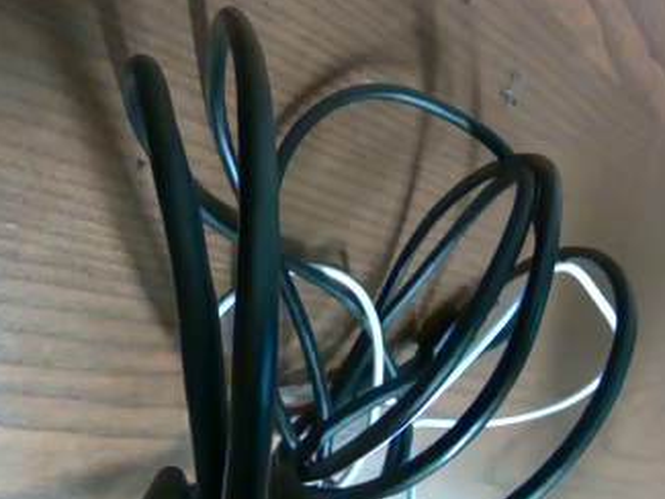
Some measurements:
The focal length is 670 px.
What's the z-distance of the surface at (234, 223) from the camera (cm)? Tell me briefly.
The surface at (234, 223) is at a depth of 18.8 centimetres.
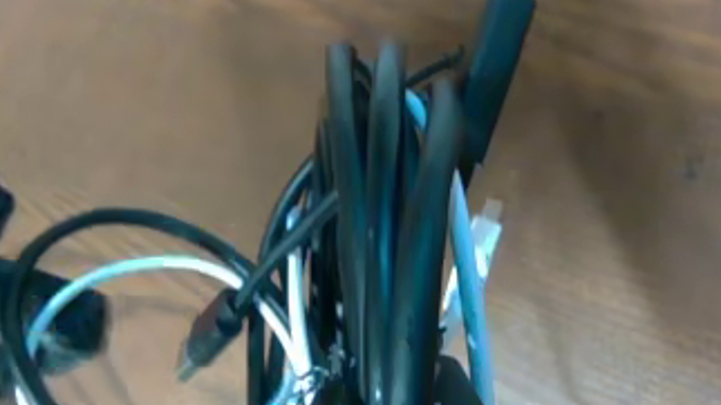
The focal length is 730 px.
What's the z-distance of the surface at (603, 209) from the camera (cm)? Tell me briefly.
The surface at (603, 209) is at a depth of 32.6 centimetres.
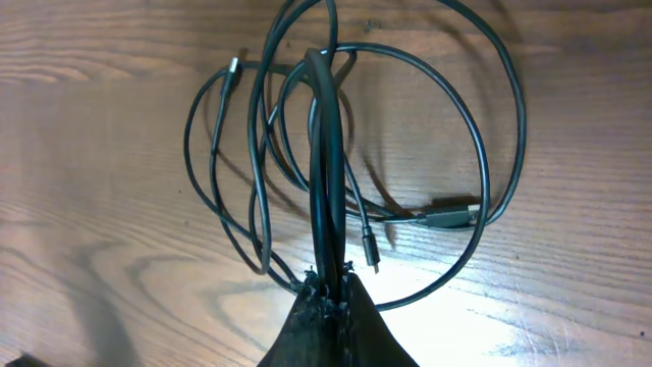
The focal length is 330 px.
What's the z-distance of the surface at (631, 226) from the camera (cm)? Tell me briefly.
The surface at (631, 226) is at a depth of 18.7 centimetres.
